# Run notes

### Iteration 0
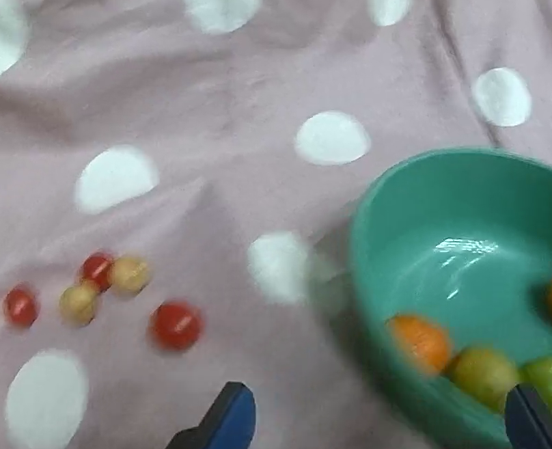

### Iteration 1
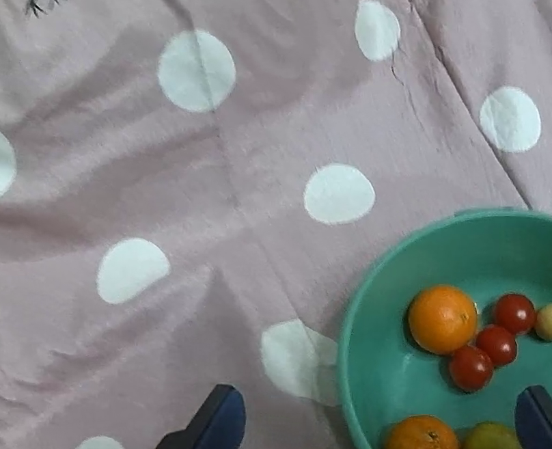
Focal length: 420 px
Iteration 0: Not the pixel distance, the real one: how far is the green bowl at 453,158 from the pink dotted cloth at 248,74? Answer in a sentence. The Euclidean distance from the green bowl at 453,158 to the pink dotted cloth at 248,74 measures 21.0 centimetres.
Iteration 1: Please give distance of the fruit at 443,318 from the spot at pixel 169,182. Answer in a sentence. Measured point to point, the fruit at 443,318 and the spot at pixel 169,182 are 25.4 centimetres apart.
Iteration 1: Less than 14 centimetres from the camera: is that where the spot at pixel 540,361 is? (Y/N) N
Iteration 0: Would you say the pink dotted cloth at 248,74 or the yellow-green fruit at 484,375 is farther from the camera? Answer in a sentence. Ranking the pink dotted cloth at 248,74 and the yellow-green fruit at 484,375 by depth, the farther comes out as the pink dotted cloth.
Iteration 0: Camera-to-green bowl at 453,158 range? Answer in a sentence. The distance from the camera to the green bowl at 453,158 is 24.9 centimetres.
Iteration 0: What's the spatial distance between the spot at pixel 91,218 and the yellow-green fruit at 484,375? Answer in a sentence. In the real scene, the spot at pixel 91,218 and the yellow-green fruit at 484,375 are separated by 28.3 centimetres, point to point.
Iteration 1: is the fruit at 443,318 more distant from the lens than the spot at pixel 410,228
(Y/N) N
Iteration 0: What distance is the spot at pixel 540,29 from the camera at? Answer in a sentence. The photo places the spot at pixel 540,29 at a depth of 38.5 centimetres.
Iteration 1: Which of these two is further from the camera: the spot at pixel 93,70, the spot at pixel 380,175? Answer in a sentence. In terms of distance to the camera, between the spot at pixel 93,70 and the spot at pixel 380,175 the larger belongs to the spot at pixel 380,175.
